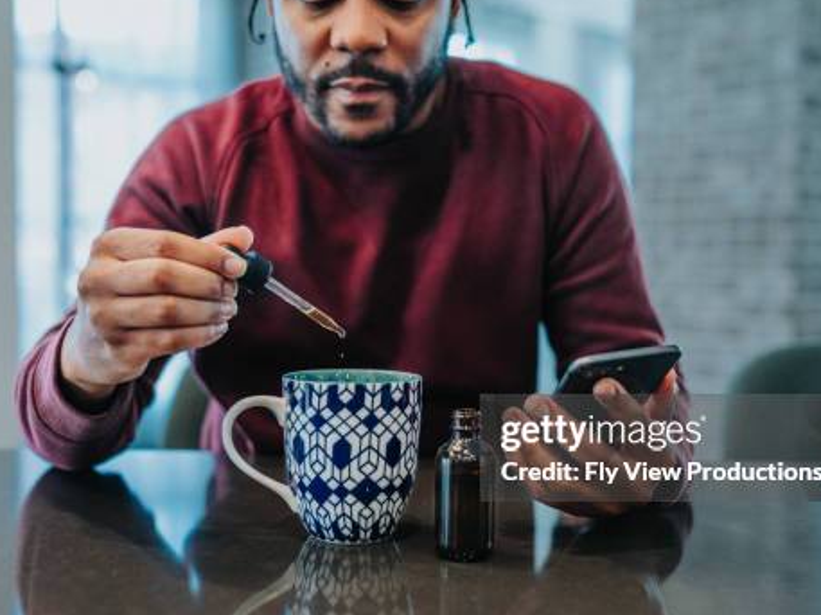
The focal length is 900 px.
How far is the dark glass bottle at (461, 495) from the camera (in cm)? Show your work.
Endpoints: (465, 408), (464, 562)
Physical span ≈ 10.5 cm
Apparent span = √((465 - 464)² + (562 - 408)²) = 154 px
Depth = focal length · physical span / apparent span = 900 · 10.5 / 154 = 61.4 cm
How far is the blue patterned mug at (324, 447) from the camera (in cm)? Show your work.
Endpoints: (222, 442), (419, 442)
Physical span ≈ 13.6 cm
Apparent span = 419 - 222 = 197 px
Depth = focal length · physical span / apparent span = 900 · 13.6 / 197 = 62.1 cm
